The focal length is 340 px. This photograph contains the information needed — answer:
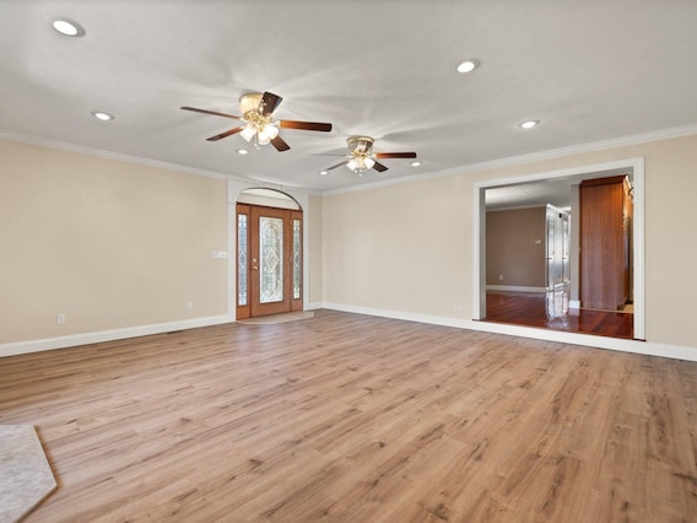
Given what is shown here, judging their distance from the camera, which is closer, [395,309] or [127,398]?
[127,398]

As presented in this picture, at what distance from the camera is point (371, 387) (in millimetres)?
3134

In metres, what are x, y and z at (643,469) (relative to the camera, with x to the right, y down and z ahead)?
(1.66, 1.18, 1.99)

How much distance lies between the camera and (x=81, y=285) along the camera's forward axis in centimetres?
445

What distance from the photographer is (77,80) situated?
272cm

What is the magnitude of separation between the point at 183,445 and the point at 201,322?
12.8 feet

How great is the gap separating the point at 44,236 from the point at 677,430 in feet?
21.5

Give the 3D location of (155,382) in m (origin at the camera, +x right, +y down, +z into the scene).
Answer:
(-1.87, 1.16, 3.19)

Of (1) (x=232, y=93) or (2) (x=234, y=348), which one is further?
(2) (x=234, y=348)

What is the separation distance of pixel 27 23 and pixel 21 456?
2689 millimetres

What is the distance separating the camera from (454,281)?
228 inches

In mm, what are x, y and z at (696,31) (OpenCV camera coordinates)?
(2273, -1508, 2320)

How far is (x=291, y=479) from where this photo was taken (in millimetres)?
1826

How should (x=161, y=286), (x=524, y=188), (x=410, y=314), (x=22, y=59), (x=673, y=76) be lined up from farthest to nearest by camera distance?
(x=524, y=188) → (x=410, y=314) → (x=161, y=286) → (x=673, y=76) → (x=22, y=59)

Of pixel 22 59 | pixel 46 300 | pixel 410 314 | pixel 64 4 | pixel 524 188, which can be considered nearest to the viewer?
pixel 64 4

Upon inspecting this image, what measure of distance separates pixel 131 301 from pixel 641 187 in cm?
701

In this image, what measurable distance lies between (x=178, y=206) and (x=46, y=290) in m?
2.10

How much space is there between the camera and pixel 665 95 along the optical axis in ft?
10.6

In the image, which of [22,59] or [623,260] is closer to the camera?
[22,59]

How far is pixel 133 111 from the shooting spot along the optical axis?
3316 mm

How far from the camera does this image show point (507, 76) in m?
2.84

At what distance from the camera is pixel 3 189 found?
388 cm

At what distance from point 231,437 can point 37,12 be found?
115 inches
